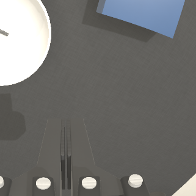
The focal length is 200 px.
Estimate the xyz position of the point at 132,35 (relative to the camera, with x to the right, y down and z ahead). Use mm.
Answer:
(54, -95, 297)

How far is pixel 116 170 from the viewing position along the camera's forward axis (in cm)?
42.5

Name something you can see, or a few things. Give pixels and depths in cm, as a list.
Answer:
- block (140, 4): 23.0 cm

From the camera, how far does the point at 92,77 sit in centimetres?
31.9

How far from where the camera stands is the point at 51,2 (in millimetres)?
258

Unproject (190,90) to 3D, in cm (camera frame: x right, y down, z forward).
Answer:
(17.6, -1.5, 35.8)

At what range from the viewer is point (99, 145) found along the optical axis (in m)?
0.385

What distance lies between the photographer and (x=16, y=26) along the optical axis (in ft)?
0.856

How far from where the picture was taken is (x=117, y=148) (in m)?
0.395

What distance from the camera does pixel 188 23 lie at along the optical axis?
0.299m

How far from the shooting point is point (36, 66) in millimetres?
258
